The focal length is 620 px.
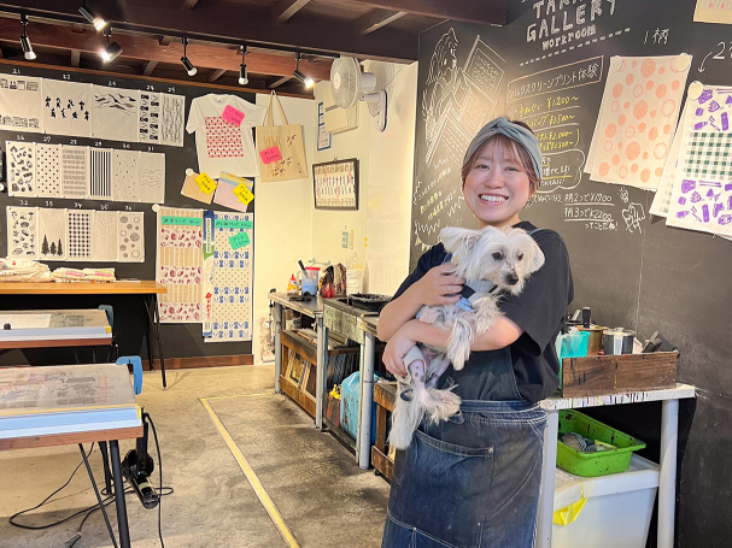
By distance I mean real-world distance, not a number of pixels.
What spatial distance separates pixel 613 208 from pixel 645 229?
201 millimetres

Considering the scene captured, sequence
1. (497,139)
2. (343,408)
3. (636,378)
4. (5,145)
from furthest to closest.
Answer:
(5,145)
(343,408)
(636,378)
(497,139)

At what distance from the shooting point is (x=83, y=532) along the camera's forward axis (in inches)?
114

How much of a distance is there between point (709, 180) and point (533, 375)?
1.43 metres

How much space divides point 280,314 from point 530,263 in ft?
13.3

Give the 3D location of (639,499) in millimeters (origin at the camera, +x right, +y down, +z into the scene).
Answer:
(1084, 893, 2398)

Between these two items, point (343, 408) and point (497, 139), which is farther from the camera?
point (343, 408)

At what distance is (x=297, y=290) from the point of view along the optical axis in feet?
17.4

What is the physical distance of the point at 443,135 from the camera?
4.02 m

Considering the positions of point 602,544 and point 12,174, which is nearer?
point 602,544

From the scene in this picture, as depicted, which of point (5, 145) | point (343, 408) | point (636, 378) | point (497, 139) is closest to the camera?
point (497, 139)

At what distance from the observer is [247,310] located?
20.6 ft

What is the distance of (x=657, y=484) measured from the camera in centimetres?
239

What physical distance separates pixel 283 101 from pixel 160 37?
5.83 feet

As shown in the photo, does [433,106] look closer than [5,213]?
Yes

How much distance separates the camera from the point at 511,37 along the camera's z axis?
11.1 ft

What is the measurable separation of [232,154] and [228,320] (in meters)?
1.63

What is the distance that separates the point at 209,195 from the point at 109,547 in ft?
12.6

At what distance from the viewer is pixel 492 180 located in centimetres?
139

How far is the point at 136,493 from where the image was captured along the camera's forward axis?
328 cm

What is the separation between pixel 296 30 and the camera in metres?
4.24

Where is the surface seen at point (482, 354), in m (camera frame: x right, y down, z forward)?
(0.26, 0.18, 1.36)

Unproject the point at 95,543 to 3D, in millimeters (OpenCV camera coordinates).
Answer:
(-1218, 1220, 2796)
